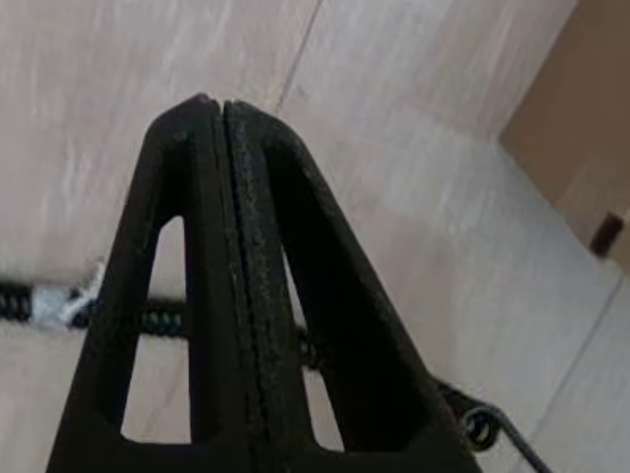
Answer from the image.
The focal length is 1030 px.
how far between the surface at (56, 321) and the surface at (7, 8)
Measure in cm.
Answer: 16 cm
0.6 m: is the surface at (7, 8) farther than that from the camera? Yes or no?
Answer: No
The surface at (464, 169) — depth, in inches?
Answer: 21 in
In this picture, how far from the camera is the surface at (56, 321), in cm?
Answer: 52 cm
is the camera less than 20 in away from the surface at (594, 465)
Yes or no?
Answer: No
